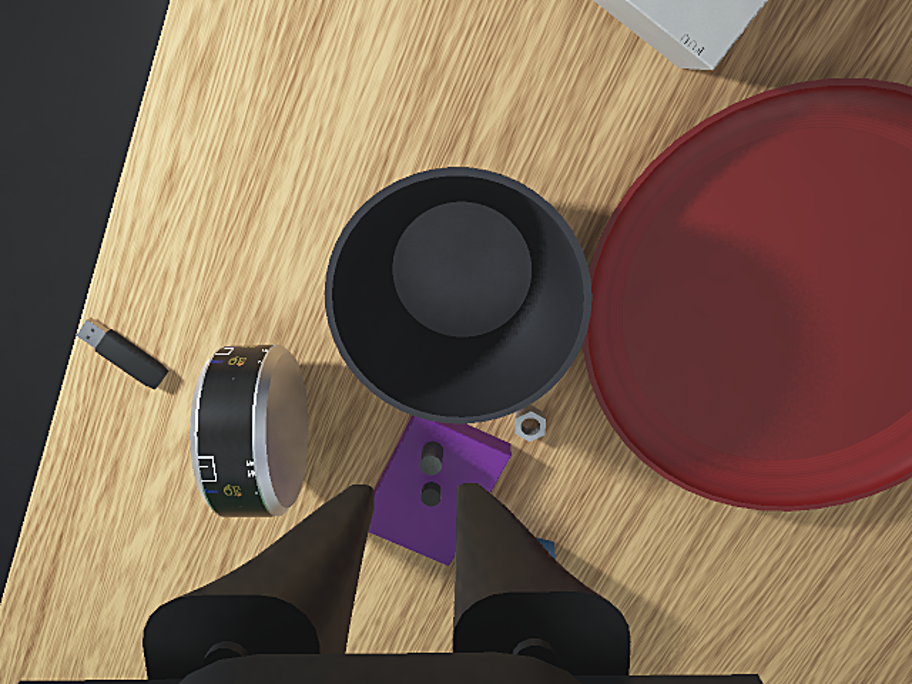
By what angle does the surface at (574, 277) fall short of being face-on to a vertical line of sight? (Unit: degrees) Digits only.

78

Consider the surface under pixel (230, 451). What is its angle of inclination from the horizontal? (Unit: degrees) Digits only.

14

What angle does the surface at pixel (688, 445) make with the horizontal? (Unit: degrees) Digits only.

24

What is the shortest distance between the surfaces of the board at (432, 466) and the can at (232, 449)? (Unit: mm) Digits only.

42

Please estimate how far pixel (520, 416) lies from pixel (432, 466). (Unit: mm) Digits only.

55

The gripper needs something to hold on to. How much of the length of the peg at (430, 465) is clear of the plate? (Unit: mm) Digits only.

16

